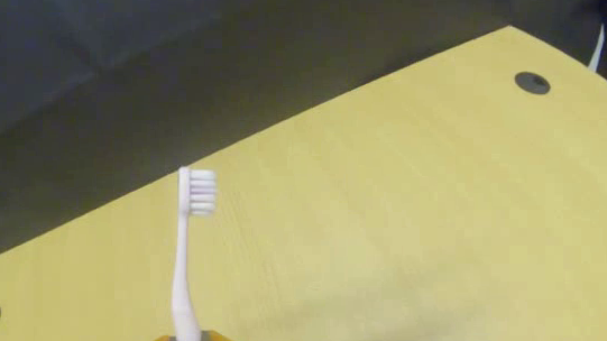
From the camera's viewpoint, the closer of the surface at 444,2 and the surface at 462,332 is the surface at 462,332.
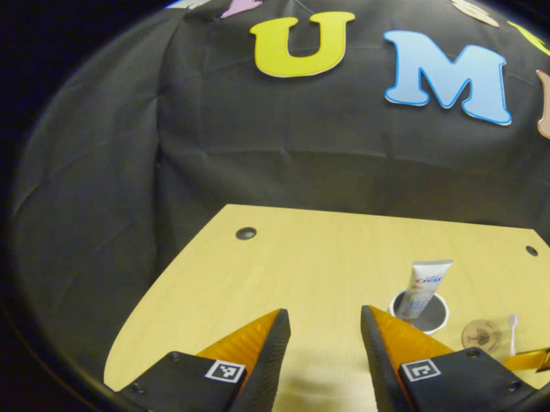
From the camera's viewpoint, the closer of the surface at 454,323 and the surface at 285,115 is the surface at 454,323.
